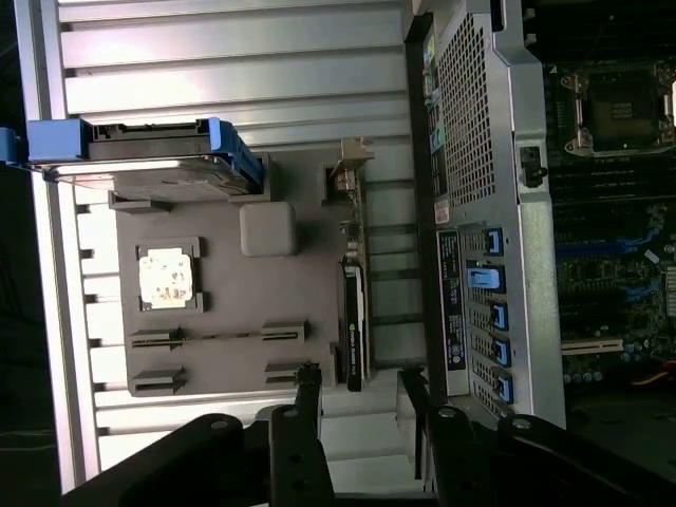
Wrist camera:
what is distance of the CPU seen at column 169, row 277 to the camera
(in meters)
about 0.346 metres

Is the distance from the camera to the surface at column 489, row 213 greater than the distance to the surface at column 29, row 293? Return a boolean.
false

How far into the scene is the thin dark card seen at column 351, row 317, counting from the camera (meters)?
about 0.289 metres

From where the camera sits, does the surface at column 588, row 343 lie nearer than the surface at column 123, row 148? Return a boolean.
false

